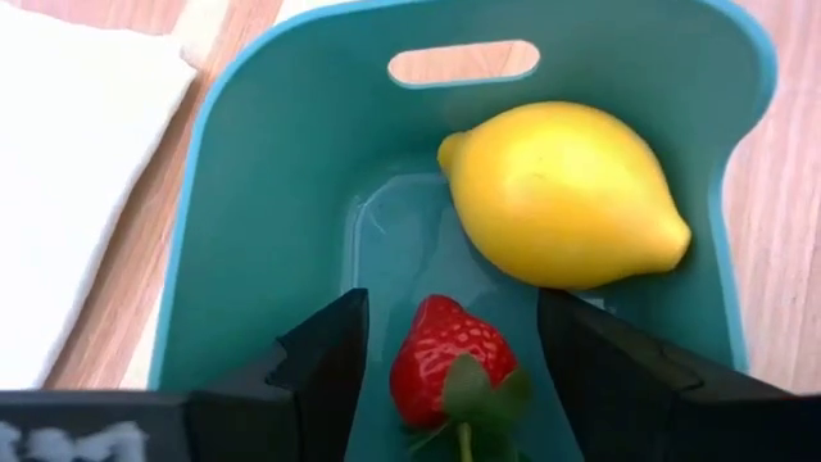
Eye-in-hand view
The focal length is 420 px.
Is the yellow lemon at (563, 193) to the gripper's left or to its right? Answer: right
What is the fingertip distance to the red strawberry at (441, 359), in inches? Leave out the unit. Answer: 0.8
